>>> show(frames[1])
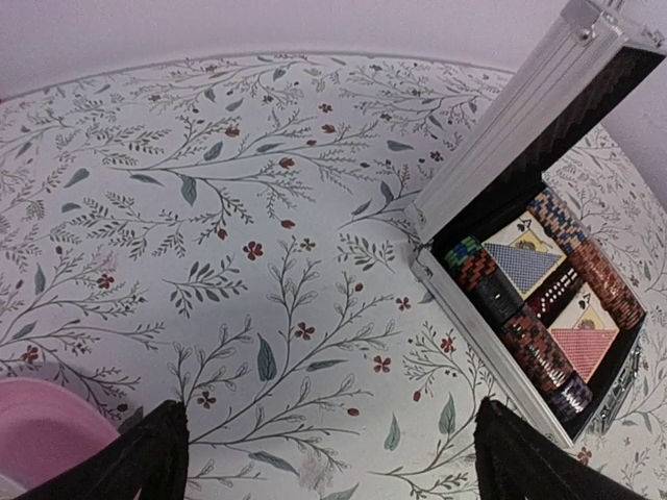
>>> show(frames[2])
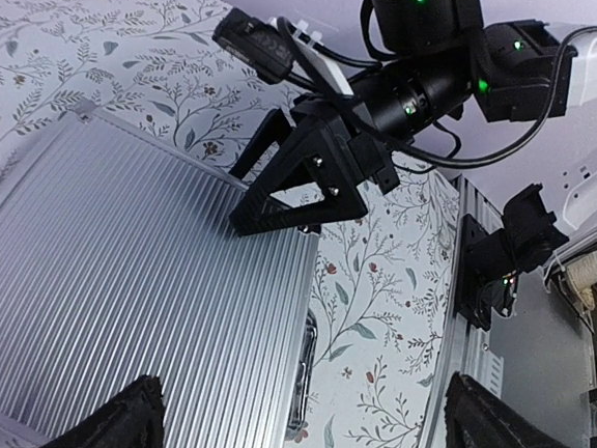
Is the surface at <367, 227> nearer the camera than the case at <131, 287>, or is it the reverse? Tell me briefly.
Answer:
Looks like the case at <131, 287>.
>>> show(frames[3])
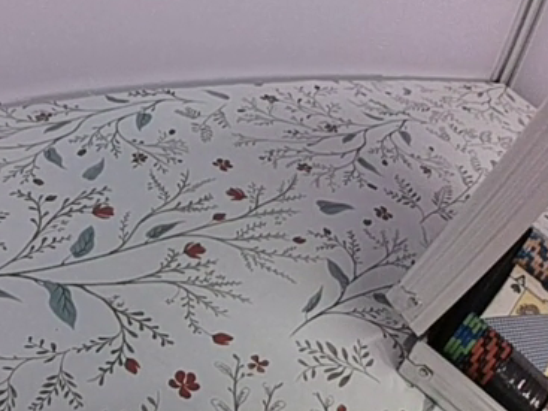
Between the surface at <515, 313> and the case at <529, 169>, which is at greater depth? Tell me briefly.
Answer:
the surface at <515, 313>
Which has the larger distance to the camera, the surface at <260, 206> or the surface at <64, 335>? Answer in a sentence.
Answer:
The surface at <260, 206> is deeper.
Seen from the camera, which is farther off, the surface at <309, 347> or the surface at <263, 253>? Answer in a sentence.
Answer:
I think the surface at <263, 253>.
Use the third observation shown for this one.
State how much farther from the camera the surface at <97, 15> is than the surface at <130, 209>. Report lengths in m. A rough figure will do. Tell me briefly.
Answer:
0.10 m, approximately.
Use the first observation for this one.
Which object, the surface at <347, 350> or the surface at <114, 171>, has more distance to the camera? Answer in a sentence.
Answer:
That's the surface at <114, 171>.
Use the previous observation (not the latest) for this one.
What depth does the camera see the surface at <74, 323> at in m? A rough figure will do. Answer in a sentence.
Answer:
The camera is 0.16 m from the surface at <74, 323>.
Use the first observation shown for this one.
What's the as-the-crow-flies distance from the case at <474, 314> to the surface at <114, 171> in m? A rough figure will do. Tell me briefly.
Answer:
Just about 0.35 m.
